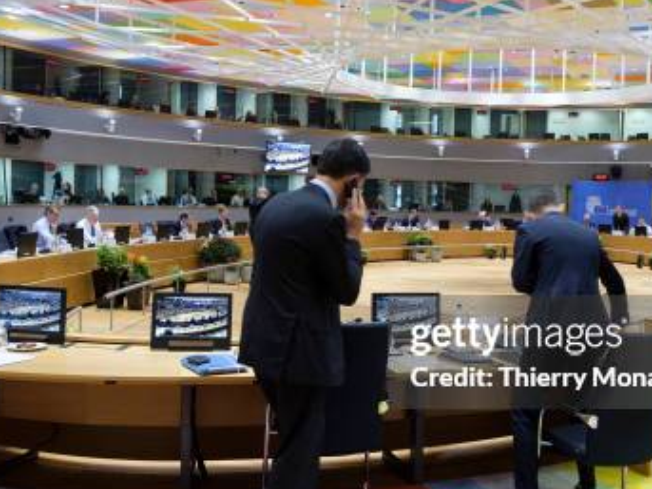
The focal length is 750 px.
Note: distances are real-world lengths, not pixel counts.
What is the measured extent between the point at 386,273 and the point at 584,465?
12.9 meters

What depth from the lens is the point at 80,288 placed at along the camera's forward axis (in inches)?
441

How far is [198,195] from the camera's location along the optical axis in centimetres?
2239

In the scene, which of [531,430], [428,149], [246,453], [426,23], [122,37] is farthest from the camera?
[428,149]

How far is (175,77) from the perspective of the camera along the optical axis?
2170 cm

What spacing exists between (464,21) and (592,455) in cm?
1180

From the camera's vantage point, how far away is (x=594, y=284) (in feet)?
13.0

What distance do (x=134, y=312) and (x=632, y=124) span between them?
2329 centimetres

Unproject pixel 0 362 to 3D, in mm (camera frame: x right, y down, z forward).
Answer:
(-1785, 647, 4050)

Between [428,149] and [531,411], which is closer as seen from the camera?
[531,411]

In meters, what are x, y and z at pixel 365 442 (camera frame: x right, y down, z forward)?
(0.19, 0.96, 3.71)

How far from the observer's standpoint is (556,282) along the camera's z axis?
3.92m

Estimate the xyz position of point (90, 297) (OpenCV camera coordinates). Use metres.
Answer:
(-3.69, 0.83, 11.63)

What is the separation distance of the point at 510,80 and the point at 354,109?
210 inches

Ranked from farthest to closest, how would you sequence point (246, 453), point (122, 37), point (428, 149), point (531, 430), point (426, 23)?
point (428, 149), point (122, 37), point (426, 23), point (246, 453), point (531, 430)

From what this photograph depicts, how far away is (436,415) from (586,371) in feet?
3.67

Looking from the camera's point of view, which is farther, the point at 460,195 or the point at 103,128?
the point at 460,195

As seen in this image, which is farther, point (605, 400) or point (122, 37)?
point (122, 37)

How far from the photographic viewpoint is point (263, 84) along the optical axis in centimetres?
2387

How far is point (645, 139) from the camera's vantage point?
88.3 feet

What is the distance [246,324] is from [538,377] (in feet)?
6.29

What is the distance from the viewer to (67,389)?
4.41 meters

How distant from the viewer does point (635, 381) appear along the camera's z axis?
3.94 m
